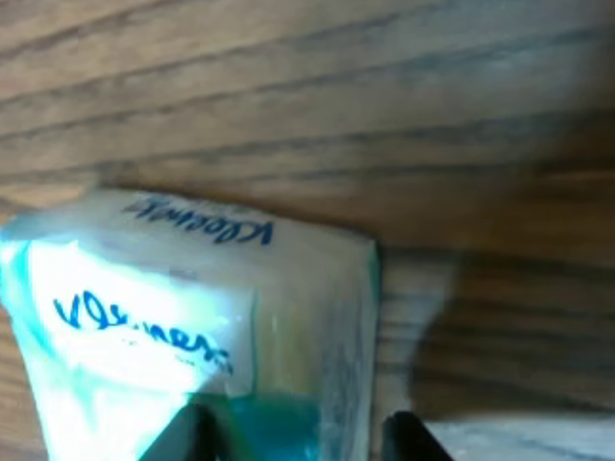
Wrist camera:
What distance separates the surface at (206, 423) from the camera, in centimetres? From the viewpoint of this photo, the surface at (206, 423) is 8.7 cm away.
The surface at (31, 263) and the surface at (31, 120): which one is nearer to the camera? For the surface at (31, 263) versus the surface at (31, 120), closer to the camera is the surface at (31, 263).
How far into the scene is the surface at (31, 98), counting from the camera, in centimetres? Seen from the camera, the surface at (31, 98) lies at a depth of 10.7 cm.
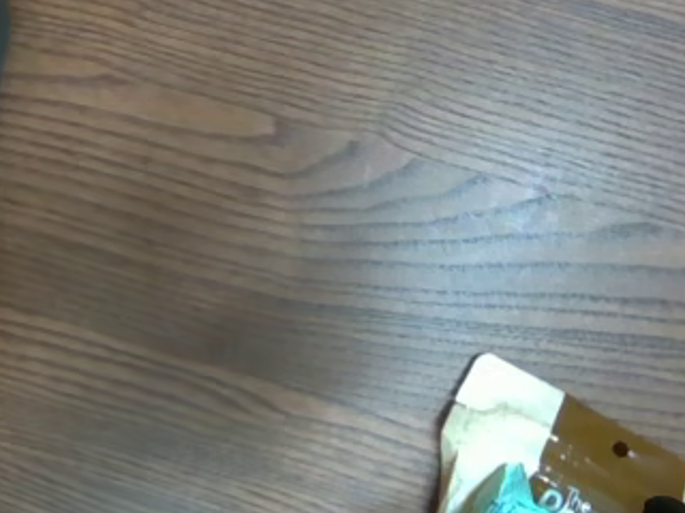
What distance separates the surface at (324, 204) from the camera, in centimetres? From the viewpoint of this photo, the surface at (324, 204) is 32.9 cm away.
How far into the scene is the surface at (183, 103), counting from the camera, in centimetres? Seen from the camera, the surface at (183, 103) lies at a depth of 32.4 cm.
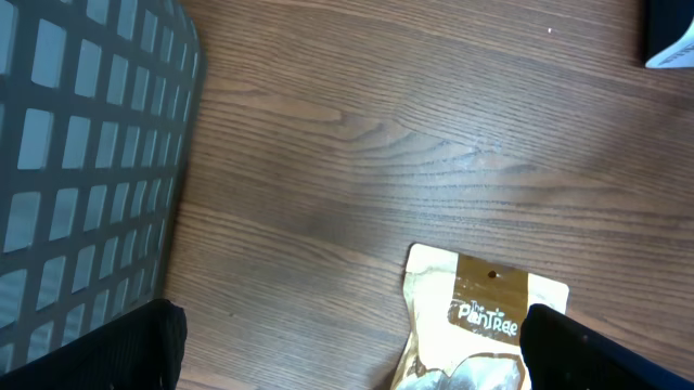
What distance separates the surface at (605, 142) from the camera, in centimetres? From the viewpoint of this photo, the surface at (605, 142) is 31.8 cm away.
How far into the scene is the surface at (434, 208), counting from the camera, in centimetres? Seen from the camera, the surface at (434, 208) lies at a depth of 32.9 cm.
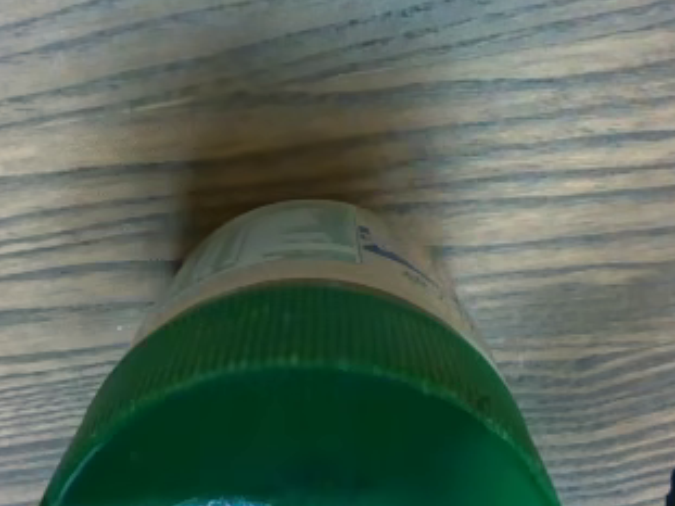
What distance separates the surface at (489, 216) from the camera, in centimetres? From the viewpoint of this photo, the surface at (489, 216) is 15.7 cm away.
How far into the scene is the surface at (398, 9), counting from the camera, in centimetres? Seen from the camera, the surface at (398, 9) lies at a depth of 14.4 cm.
